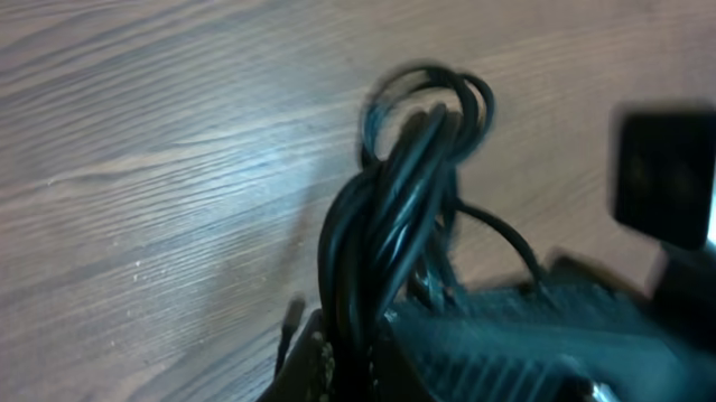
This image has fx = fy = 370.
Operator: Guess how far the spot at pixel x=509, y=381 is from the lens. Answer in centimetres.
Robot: ~10.1 centimeters
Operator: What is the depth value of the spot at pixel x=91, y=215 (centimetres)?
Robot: ~28.0 centimeters
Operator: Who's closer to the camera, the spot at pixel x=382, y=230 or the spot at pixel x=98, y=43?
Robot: the spot at pixel x=382, y=230
